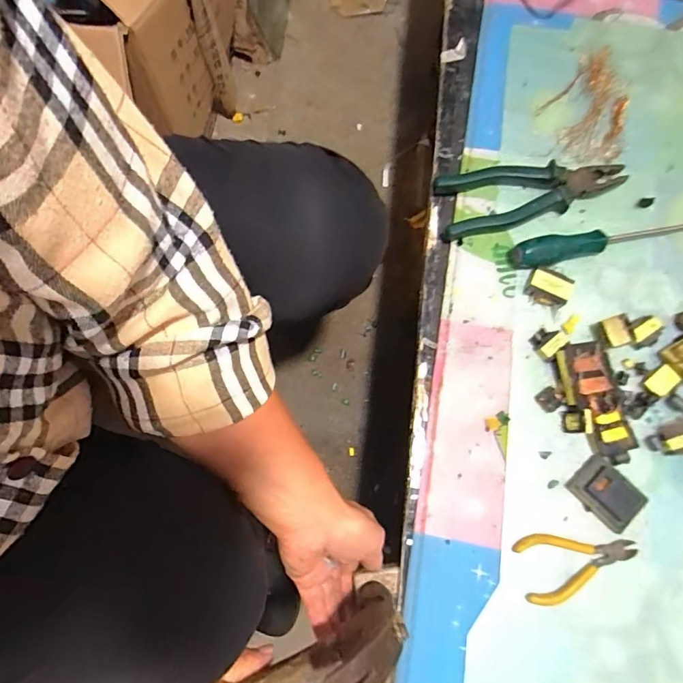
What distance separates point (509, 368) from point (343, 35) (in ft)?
2.759

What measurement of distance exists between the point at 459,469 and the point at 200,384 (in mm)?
261

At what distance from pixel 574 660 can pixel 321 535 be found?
0.245m

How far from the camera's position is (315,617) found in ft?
1.243

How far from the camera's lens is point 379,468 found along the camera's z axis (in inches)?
26.98

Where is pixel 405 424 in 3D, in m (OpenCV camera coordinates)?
(0.100, 0.129, 0.693)

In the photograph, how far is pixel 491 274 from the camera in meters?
0.466

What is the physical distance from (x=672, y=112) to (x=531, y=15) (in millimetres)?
204

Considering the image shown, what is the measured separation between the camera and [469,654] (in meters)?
0.377

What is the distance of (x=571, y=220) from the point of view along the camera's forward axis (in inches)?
18.89

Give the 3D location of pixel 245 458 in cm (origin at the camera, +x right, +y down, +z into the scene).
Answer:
(-6.8, 8.2, 31.2)

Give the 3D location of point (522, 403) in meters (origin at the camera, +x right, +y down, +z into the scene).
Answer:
(0.174, 0.060, 0.428)

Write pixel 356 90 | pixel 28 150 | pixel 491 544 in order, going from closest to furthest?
pixel 28 150 → pixel 491 544 → pixel 356 90

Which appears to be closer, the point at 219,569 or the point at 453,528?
the point at 219,569

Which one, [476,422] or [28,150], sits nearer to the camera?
[28,150]

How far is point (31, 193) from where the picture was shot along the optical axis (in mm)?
163

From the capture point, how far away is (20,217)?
0.542 ft

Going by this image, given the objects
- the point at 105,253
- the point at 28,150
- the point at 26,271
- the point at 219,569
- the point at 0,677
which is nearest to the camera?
the point at 28,150

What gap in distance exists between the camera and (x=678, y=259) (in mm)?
467

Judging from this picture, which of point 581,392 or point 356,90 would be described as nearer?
point 581,392

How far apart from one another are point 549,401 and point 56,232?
0.412 m

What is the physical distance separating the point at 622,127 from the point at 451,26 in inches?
9.47

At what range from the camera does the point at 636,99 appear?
0.511 m
